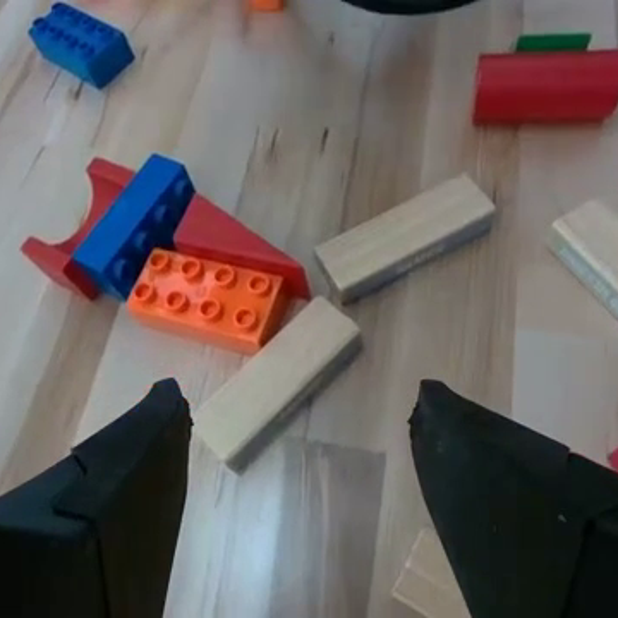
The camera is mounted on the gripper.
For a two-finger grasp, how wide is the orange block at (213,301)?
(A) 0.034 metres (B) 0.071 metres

A

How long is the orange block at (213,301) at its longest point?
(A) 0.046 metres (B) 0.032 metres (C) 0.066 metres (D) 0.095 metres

C

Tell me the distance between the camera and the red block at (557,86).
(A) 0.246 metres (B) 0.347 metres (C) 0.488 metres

A

